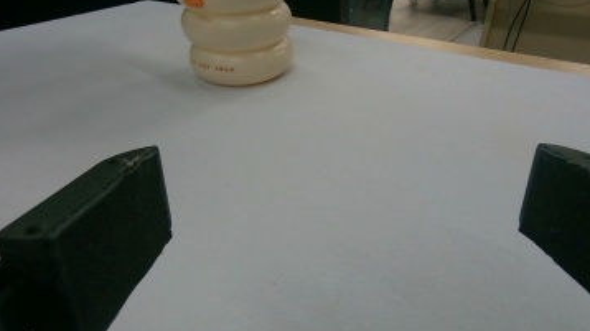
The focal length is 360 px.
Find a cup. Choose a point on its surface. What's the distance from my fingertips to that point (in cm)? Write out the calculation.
Where the fingertips would meet: at (347, 185), depth ≈ 11.2 cm
Cup: at (236, 23), depth ≈ 30.4 cm
Forward = object depth - fingertip depth = 30.4 - 11.2 = 19.2 cm
Right of the fingertips ≈ -7.9 cm
Down from the fingertips ≈ -12.6 cm
Distance = √(forward² + right² + down²) = √(19.2² + (-7.9)² + (-12.6)²) = 24.3 cm
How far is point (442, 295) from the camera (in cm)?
15.7
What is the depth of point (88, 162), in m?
0.24
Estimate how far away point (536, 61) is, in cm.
43.7
